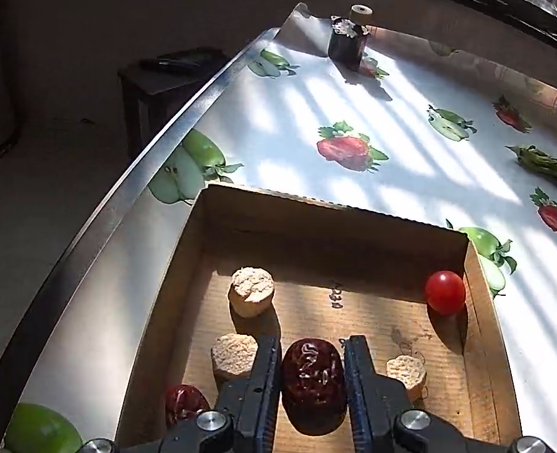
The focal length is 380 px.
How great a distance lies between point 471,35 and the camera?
1042 millimetres

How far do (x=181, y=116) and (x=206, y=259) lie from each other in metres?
0.189

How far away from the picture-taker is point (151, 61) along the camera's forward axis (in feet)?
3.552

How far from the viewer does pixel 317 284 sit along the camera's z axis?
25.7cm

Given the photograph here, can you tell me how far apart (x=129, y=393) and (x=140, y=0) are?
1.469 meters

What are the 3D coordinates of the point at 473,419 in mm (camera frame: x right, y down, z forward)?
(124, 123, 197)

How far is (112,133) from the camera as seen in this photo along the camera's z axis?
1.628 m

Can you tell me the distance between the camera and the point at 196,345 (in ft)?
0.712

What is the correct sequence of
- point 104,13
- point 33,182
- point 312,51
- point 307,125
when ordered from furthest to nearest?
point 33,182 → point 104,13 → point 312,51 → point 307,125

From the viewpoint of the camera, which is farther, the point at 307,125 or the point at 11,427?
the point at 307,125

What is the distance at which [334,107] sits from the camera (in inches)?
17.77

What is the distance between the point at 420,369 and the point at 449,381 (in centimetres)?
4.4

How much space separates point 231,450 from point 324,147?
1.127 feet

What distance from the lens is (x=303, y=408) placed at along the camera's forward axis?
98mm

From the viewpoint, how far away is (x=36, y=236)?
3.867 ft

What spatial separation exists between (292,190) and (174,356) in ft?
0.582

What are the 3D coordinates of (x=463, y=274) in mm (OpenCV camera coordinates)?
(140, 35, 262)

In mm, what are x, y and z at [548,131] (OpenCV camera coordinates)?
(486, -183, 549)

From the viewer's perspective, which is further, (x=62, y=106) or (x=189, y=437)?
(x=62, y=106)

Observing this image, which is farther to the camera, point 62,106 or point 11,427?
point 62,106

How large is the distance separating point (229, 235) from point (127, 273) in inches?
3.16

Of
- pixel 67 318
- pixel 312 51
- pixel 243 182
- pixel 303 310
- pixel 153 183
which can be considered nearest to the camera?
pixel 67 318

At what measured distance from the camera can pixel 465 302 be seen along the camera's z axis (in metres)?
0.245
